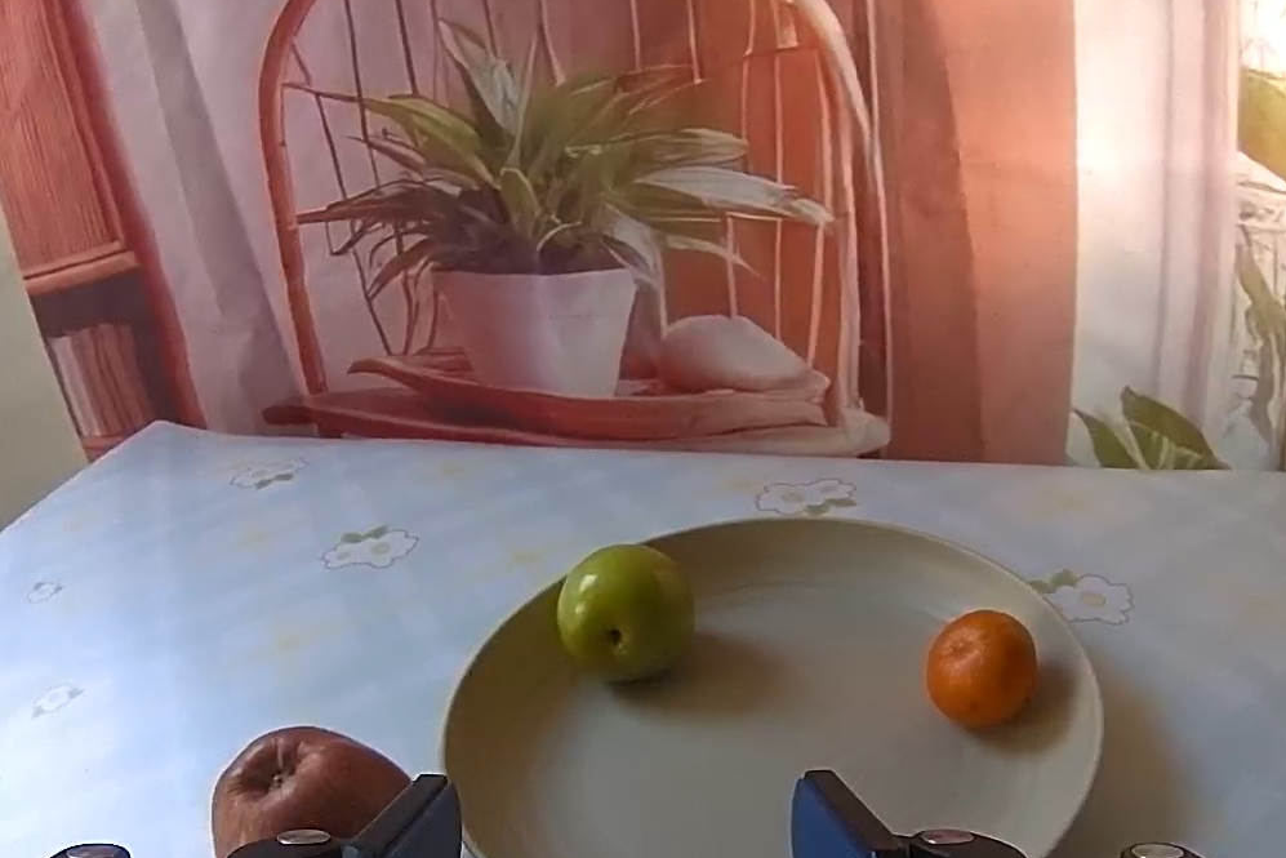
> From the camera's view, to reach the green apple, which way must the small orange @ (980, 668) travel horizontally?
left
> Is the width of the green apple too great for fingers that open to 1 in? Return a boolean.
true
